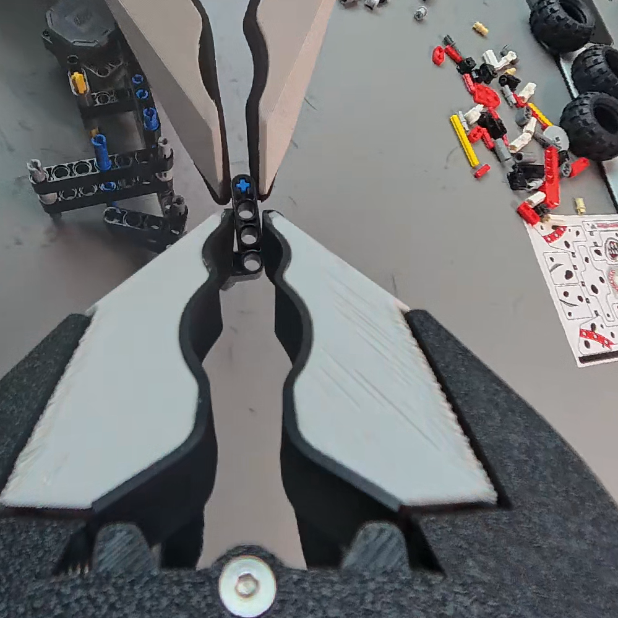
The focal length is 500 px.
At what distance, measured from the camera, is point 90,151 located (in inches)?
8.64

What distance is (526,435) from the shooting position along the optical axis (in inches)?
3.09

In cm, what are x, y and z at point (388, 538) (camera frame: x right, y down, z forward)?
(0.9, 2.7, 6.3)

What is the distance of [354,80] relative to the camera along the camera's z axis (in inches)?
12.61

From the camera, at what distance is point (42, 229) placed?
0.658ft

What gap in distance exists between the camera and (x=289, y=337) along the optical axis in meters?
0.11

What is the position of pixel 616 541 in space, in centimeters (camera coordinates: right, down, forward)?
(3.6, 2.7, 6.7)

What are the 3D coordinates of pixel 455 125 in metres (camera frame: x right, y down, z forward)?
(0.100, -0.131, 0.353)

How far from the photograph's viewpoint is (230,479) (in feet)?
0.71

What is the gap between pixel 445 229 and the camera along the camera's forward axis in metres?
0.32

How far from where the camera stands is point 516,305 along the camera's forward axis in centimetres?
33.4

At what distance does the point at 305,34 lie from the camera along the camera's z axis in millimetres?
132
